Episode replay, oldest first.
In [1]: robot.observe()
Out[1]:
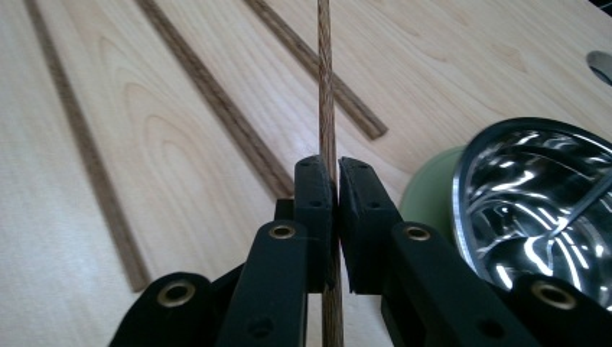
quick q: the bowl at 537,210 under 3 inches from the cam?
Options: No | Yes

No

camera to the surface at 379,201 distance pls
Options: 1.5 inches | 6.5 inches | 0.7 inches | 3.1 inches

3.1 inches

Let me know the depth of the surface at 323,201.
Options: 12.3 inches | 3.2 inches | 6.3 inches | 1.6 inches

3.2 inches

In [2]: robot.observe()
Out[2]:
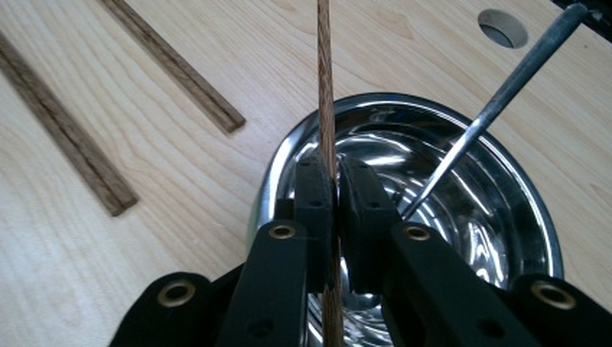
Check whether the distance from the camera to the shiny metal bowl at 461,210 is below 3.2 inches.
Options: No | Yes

No

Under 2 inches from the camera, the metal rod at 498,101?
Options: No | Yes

No

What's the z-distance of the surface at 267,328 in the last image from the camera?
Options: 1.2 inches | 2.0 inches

2.0 inches

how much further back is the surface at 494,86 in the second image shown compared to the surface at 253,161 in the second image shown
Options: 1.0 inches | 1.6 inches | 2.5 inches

2.5 inches

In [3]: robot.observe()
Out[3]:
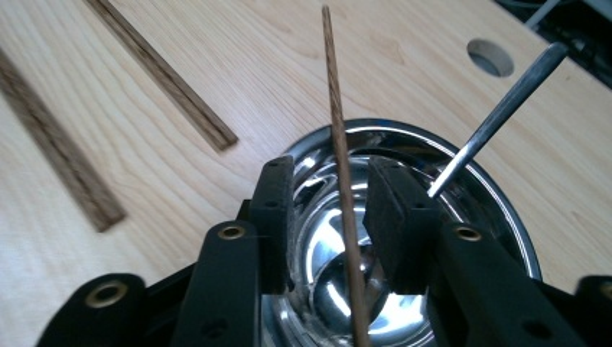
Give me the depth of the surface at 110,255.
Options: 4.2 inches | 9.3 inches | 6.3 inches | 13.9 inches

6.3 inches

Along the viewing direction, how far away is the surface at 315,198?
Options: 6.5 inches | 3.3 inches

6.5 inches

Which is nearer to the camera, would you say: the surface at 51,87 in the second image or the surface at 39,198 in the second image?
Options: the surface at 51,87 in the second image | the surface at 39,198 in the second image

the surface at 39,198 in the second image

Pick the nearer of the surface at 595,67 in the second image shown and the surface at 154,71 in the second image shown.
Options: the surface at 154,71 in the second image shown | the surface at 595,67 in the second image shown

the surface at 154,71 in the second image shown

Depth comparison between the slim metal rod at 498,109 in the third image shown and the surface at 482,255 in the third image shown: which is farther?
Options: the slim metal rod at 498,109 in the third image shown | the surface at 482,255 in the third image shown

the slim metal rod at 498,109 in the third image shown

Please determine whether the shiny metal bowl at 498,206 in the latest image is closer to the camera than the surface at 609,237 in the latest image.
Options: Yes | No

Yes

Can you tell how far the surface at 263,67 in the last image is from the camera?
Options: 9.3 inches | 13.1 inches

9.3 inches

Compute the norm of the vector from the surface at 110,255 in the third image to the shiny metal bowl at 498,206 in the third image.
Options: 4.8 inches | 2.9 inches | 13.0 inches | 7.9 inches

7.9 inches

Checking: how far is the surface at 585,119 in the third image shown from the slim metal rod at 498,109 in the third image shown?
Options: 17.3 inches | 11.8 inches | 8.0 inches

8.0 inches

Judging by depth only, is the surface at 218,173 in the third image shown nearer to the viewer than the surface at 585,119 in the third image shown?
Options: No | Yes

Yes

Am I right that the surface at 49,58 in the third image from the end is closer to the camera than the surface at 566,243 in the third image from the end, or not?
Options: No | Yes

No

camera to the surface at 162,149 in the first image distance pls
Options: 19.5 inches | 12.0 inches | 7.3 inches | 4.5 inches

7.3 inches

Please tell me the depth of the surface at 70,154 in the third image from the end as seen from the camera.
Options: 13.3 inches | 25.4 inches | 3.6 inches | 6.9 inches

6.9 inches

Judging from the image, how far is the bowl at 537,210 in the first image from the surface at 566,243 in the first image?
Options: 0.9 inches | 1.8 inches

0.9 inches

